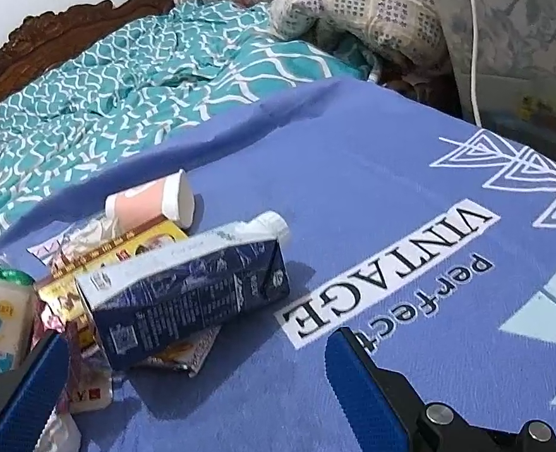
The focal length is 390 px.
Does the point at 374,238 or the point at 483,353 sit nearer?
the point at 483,353

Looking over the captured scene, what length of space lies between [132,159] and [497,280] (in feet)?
1.56

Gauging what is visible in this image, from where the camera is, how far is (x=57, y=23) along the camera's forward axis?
5.767 feet

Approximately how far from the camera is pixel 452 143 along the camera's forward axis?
1.150 feet

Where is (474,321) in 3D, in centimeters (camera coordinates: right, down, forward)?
(11.2, 5.0, 19.2)

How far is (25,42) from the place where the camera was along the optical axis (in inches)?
66.18

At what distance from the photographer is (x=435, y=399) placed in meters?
0.17

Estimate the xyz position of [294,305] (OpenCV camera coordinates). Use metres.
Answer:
(0.012, 0.050, 0.247)

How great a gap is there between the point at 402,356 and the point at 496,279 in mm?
78

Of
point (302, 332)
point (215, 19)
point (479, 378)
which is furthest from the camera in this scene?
point (215, 19)

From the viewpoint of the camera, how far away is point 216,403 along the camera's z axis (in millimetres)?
199

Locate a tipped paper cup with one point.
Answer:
[151, 205]

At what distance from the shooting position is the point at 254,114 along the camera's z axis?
53.6cm

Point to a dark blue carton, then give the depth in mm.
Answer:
[184,299], 199 mm

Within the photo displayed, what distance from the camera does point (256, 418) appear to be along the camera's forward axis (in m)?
0.19

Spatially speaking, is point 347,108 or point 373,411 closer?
point 373,411

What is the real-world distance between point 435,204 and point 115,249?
0.25m

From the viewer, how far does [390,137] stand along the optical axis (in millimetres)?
397

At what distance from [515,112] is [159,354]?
59.5cm
